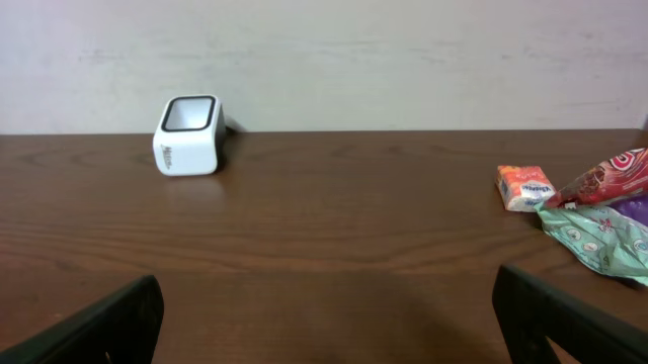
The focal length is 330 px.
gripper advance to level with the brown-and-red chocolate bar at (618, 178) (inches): 9
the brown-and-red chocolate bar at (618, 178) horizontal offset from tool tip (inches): 11 right
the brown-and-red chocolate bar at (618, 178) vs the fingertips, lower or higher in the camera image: higher
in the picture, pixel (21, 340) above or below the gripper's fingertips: below
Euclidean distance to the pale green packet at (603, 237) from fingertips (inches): 14
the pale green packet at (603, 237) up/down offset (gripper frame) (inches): 4 down
